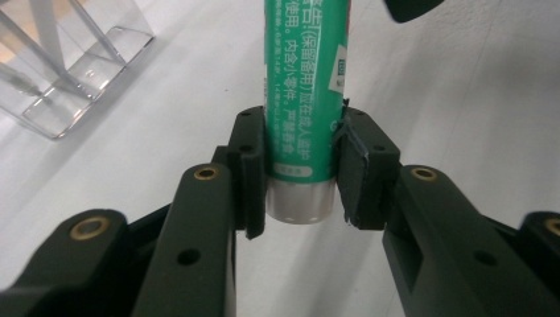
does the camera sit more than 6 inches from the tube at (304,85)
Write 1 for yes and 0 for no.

0

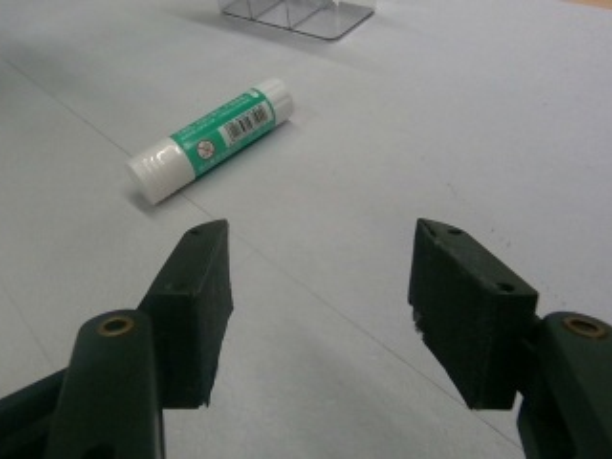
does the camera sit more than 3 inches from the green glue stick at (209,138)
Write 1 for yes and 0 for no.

1

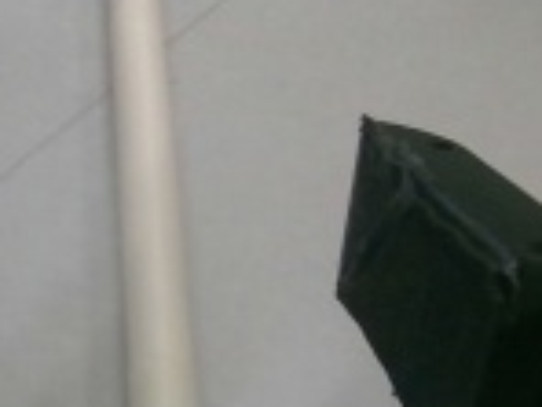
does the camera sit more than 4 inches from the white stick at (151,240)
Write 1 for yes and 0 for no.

1

